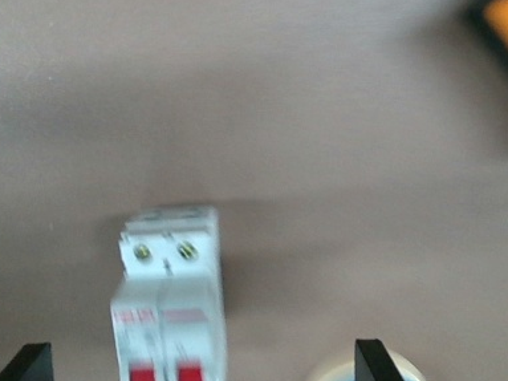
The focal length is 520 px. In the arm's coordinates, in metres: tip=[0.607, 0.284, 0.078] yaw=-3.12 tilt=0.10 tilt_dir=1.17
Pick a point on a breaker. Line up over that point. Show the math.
Breaker: at (169, 323)
Going straight down, the gripper lands at: (210, 315)
Gap right in the picture ≈ -0.015 m
Gap up in the picture ≈ -0.003 m
Picture right, in the arm's axes = (cos(yaw), sin(yaw)) = (cos(-3.12), sin(-3.12)) = (-1.000, -0.022)
Picture up, in the arm's axes = (-sin(yaw), cos(yaw)) = (0.022, -1.000)
Move = gap right × picture right + gap up × picture up = -0.015 × (-1.000, -0.022) + (-0.003) × (0.022, -1.000) = (0.015, 0.003) m
Target = tip + move = (0.607, 0.284) + (0.015, 0.003) = (0.622, 0.287) m
Length of the move = √(0.015² + 0.003²) = 0.015 m
Lined up to begin with (within 0.02 m)? 0.015 < 0.02, so yes
